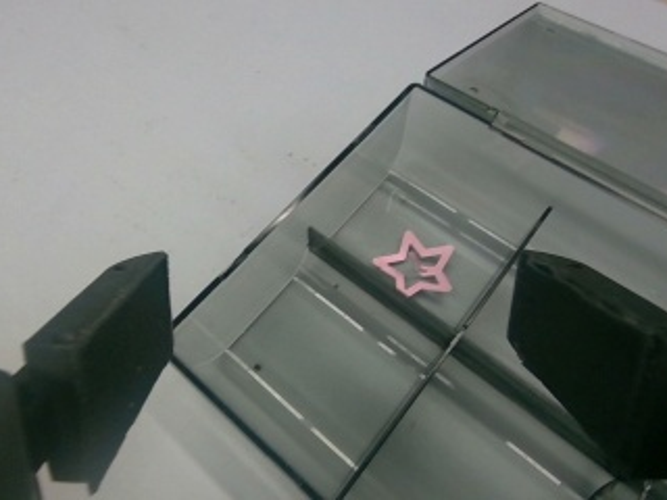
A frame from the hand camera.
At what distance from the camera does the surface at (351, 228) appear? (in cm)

18.4 centimetres

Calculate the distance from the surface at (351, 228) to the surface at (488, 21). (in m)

0.150 metres

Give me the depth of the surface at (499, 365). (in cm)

15.3 centimetres

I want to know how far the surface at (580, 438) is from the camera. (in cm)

14.4 centimetres

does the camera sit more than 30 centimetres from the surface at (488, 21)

no

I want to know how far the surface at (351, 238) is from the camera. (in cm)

18.1 centimetres

